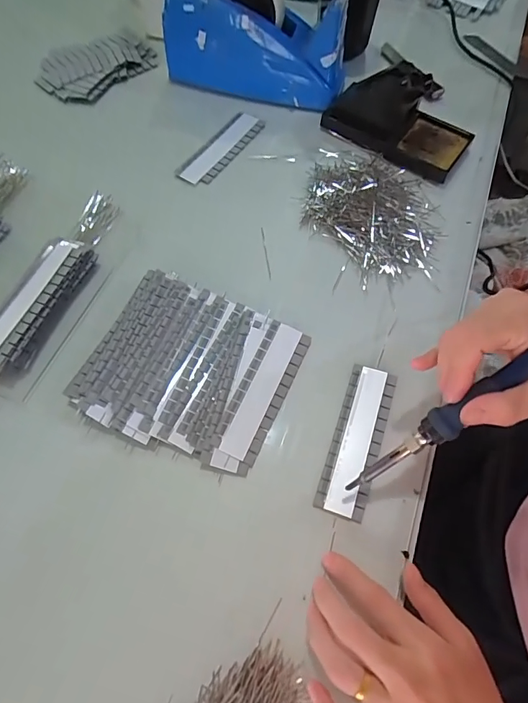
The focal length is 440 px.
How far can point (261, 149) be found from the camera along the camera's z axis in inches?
19.67

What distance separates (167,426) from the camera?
1.154ft

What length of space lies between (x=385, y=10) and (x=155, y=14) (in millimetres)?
337

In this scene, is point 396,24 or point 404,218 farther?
point 396,24

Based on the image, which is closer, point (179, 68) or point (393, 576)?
point (393, 576)

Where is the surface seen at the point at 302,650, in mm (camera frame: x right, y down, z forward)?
(26, 201, 292)

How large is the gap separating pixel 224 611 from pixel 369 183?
421 mm

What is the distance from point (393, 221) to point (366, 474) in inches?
10.67

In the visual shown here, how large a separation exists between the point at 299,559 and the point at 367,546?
5.2cm

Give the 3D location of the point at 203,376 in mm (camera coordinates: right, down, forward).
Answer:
(-52, 21, 371)

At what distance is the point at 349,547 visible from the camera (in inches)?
12.94

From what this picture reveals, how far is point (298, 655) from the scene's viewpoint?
0.954 feet

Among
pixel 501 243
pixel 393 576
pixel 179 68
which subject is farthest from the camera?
pixel 501 243

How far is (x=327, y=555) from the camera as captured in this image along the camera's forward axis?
31.4cm

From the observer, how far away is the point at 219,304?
398 millimetres

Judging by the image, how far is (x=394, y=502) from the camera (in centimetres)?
34.0

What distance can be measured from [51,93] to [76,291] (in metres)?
0.29

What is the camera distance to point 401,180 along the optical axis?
477 mm

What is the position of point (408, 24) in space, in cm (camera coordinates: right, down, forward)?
(22.0, -49.8, 66.2)

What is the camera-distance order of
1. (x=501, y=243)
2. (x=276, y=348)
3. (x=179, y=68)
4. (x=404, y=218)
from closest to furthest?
(x=276, y=348)
(x=404, y=218)
(x=179, y=68)
(x=501, y=243)

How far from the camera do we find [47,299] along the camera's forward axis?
382mm
